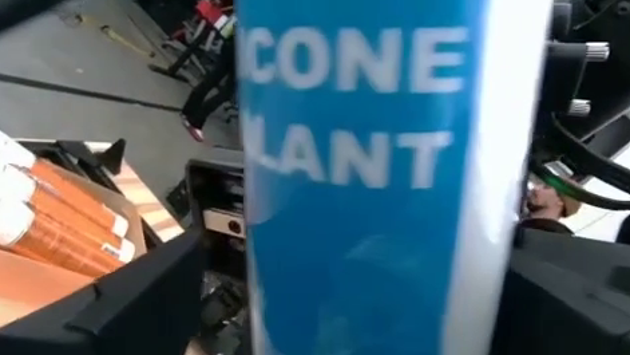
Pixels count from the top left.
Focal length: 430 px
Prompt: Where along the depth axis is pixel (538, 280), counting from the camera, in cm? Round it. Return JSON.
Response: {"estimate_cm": 8}

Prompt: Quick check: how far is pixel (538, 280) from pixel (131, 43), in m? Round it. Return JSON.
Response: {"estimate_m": 4.47}

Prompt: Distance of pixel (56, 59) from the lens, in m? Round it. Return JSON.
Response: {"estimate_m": 2.87}

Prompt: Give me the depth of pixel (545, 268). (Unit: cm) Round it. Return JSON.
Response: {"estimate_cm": 8}

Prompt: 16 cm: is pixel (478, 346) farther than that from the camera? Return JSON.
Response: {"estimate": false}

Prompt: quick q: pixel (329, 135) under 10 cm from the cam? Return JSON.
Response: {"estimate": true}

